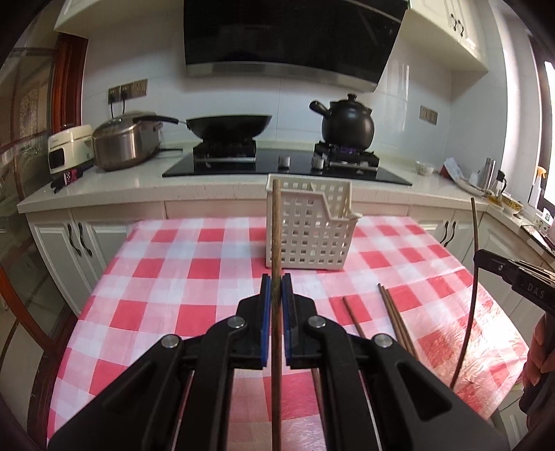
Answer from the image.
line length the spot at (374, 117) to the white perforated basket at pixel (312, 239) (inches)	41
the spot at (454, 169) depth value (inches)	37
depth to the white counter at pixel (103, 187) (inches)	18
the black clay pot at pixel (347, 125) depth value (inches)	27
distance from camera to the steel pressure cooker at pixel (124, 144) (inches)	23
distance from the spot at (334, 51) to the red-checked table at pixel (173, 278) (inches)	40
